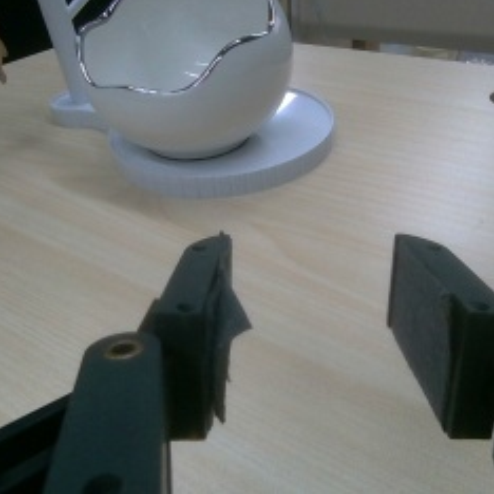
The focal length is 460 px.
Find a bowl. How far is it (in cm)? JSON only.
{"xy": [184, 51], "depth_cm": 33.4}
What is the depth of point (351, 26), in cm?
160.4
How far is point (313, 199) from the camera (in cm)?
28.6
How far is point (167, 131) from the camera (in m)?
0.27
